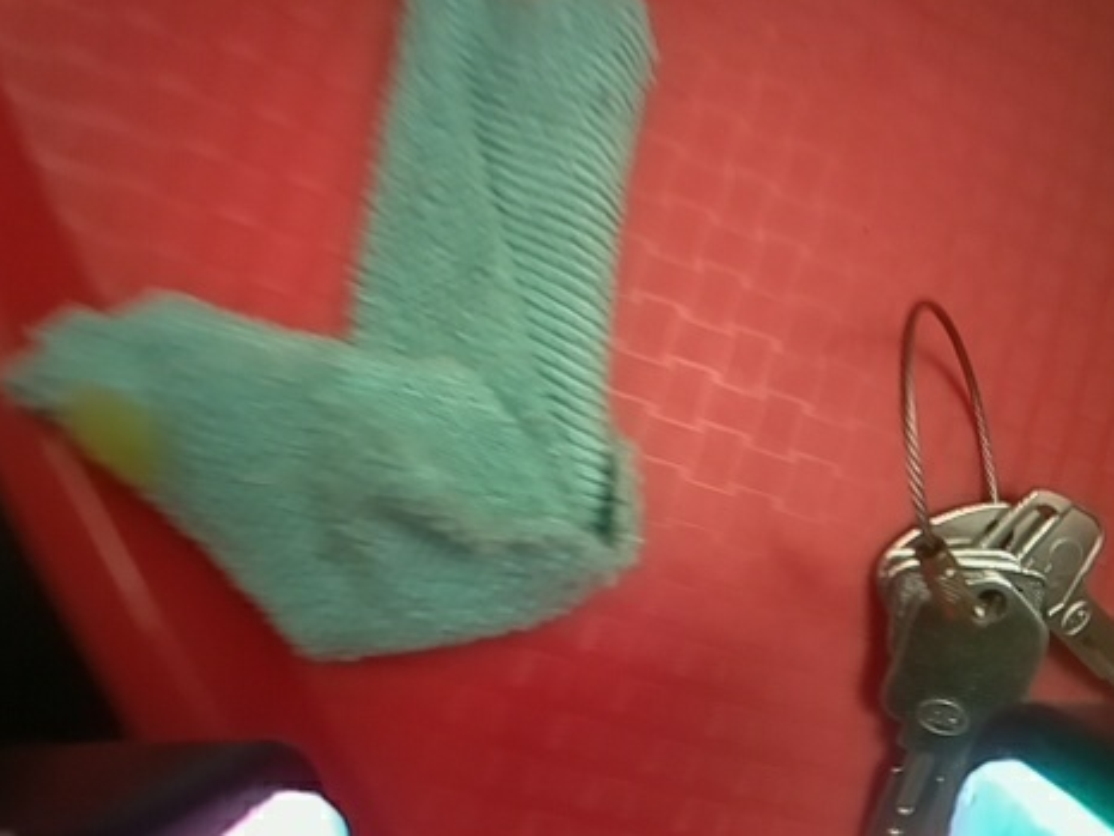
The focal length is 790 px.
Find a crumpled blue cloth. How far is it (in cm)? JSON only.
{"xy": [420, 377], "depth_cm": 10.6}
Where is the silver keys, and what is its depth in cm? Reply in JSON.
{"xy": [976, 640], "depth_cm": 12.8}
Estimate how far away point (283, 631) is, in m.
0.112
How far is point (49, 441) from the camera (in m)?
0.103
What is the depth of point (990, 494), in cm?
13.6
